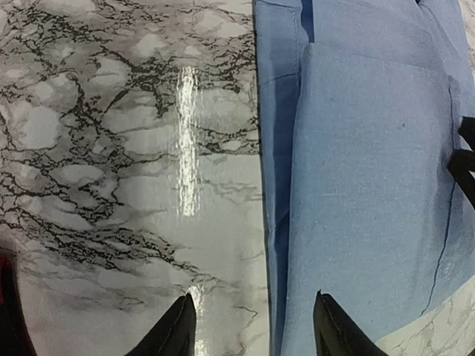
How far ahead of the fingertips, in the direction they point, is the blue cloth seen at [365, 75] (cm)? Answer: 8.4 cm
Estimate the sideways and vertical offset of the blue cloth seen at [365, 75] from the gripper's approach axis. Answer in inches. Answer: right by 2.4 in, then up by 3.0 in
